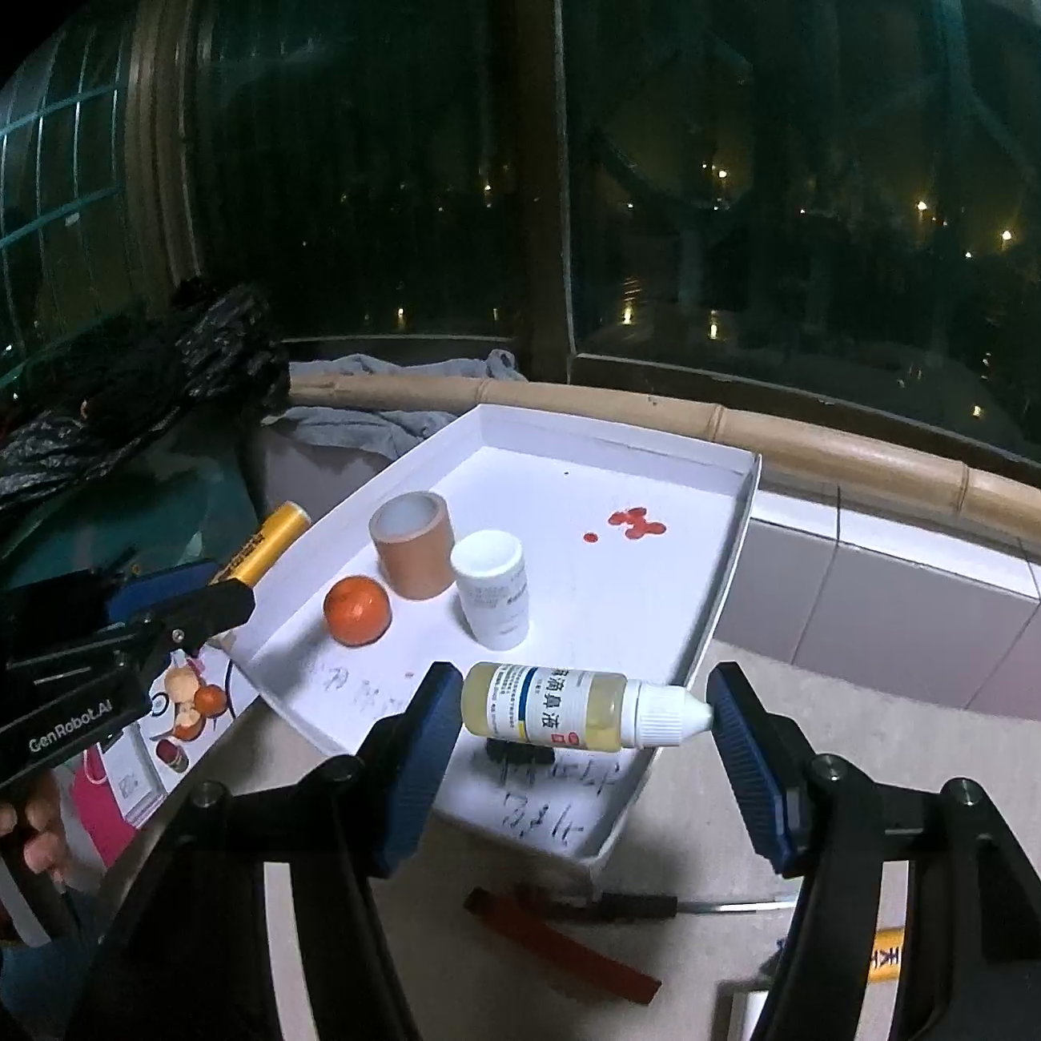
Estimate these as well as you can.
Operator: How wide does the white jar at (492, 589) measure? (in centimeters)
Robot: 3.6 centimeters.
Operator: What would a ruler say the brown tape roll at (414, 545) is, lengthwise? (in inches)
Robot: 2.7 inches.
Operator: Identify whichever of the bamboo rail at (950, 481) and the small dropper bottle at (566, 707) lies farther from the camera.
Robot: The bamboo rail.
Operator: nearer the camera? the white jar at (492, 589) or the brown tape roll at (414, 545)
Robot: The white jar.
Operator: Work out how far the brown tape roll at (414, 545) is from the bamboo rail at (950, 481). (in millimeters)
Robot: 382 millimeters.
